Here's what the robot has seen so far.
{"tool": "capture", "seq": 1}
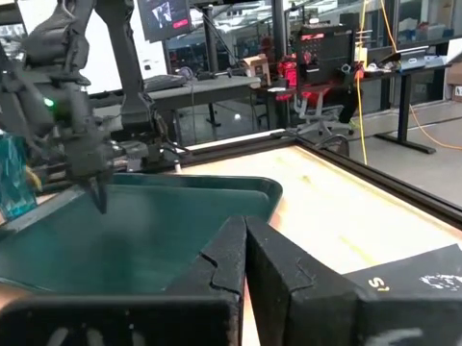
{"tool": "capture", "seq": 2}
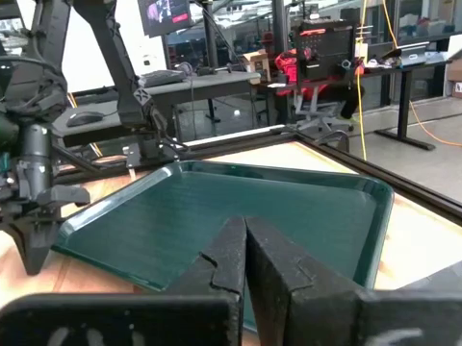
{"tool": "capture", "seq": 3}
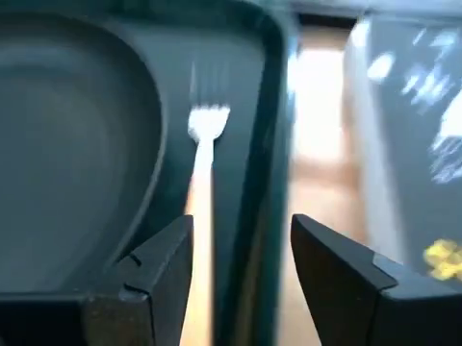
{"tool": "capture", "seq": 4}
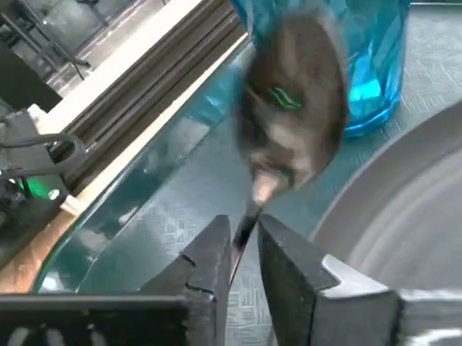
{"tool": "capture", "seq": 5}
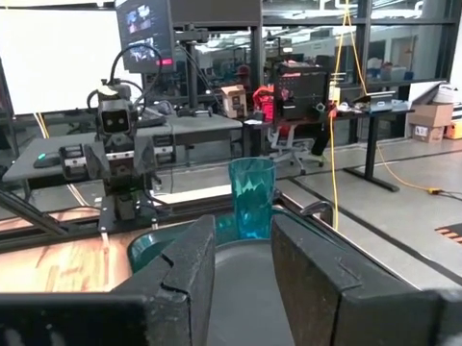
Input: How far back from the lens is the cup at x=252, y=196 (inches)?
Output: 23.6 inches
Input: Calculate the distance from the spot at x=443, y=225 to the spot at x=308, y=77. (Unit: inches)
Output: 56.0 inches
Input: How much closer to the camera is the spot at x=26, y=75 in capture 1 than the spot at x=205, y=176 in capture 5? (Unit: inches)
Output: 113.0 inches
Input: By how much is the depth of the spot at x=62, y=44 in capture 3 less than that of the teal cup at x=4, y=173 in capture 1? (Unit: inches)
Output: 13.3 inches
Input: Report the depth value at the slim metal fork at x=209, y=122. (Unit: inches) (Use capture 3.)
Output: 7.5 inches
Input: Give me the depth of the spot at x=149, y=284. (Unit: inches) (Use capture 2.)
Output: 13.5 inches
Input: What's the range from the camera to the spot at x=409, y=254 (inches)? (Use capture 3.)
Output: 5.2 inches
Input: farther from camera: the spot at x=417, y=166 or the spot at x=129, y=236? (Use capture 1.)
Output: the spot at x=417, y=166
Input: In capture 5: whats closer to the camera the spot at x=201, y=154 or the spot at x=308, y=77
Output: the spot at x=308, y=77
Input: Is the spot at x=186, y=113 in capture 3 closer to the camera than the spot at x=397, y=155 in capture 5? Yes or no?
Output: yes
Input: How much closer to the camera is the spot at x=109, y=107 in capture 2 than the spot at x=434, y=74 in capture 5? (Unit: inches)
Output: 117.6 inches
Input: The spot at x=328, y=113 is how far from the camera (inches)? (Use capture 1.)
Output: 122.4 inches
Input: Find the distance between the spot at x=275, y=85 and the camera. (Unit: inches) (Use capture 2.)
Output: 95.7 inches
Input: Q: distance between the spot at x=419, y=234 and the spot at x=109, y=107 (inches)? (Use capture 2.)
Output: 47.0 inches
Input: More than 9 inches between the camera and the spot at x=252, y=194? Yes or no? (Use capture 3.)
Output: no
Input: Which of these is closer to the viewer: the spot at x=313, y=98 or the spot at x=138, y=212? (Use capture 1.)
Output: the spot at x=138, y=212
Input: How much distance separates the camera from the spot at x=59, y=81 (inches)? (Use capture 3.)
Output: 8.1 inches
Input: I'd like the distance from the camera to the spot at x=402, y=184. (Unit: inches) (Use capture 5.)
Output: 116.3 inches
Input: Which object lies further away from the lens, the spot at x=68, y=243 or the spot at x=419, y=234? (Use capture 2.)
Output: the spot at x=68, y=243
